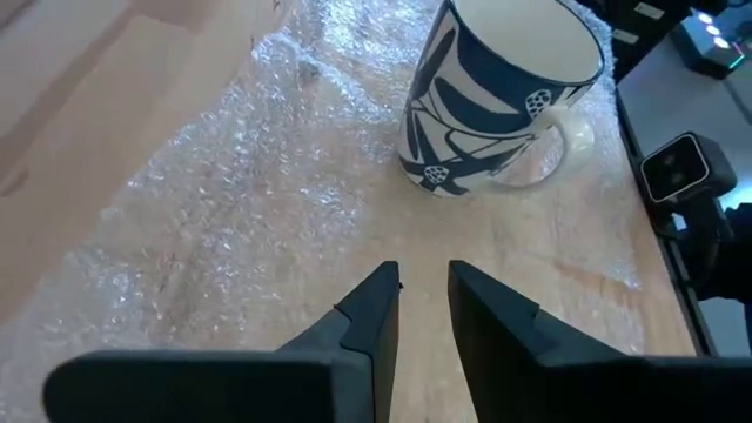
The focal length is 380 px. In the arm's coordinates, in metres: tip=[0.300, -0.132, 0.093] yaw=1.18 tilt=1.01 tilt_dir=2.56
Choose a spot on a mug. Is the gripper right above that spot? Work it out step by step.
Mug: pixel (494, 100)
Spot straight below the gripper: (346, 363)
Error right in the picture: about 0.039 m
Error up in the picture: about 0.089 m
Picture right, in the arm's axes = (cos(yaw), sin(yaw)) = (cos(1.18), sin(1.18)) = (0.381, 0.925)
Picture up, in the arm's axes = (-sin(yaw), cos(yaw)) = (-0.925, 0.381)
Move = error right * picture right + error up * picture up = 0.039 * (0.381, 0.925) + 0.089 * (-0.925, 0.381) = (-0.067, 0.070) m
New position = tip + move = (0.300, -0.132) + (-0.067, 0.070) = (0.233, -0.062) m
Length of the move = sqrt((-0.067)^2 + 0.070^2) = 0.097 m
Lined up (within 0.02 m)? 0.097 >= 0.02, so no
